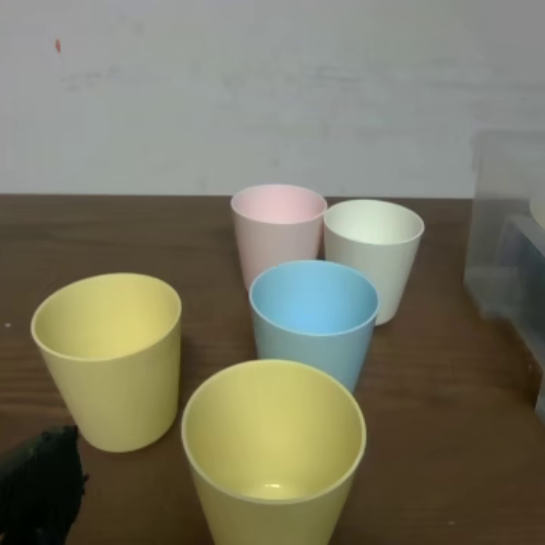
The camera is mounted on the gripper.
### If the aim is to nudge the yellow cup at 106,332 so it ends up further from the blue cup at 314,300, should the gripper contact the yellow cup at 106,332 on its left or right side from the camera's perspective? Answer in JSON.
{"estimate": "right"}

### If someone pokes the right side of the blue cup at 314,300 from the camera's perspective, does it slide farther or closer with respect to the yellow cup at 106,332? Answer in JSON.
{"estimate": "closer"}

